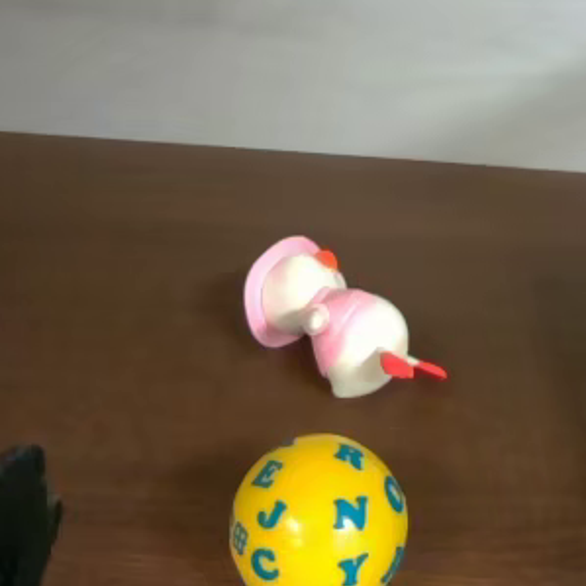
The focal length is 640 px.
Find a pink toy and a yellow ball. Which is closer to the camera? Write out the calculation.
Pink toy: pixel (302, 300), depth ≈ 35.0 cm
Yellow ball: pixel (318, 520), depth ≈ 21.8 cm
Compare the depths: 21.8 < 35.0
Closer: yellow ball
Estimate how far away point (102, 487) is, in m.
0.287
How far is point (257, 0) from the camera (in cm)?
55.8
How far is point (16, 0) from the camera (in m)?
0.562
